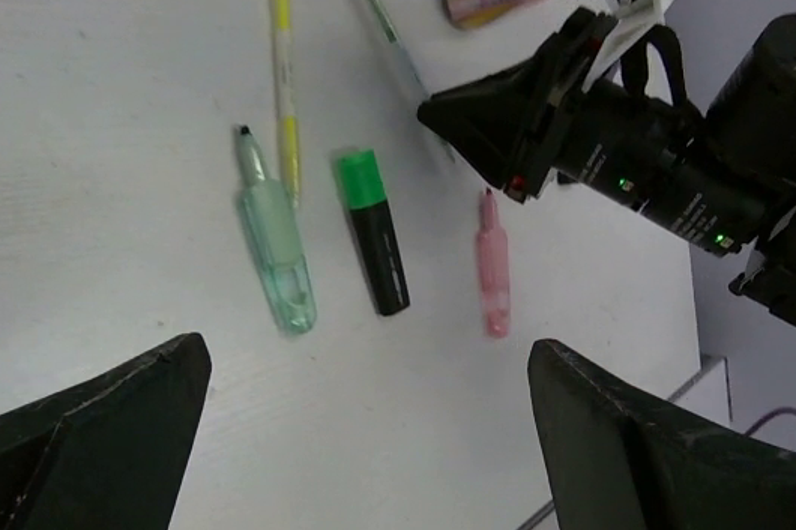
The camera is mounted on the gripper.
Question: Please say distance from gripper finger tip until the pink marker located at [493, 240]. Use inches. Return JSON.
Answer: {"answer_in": 12.5}

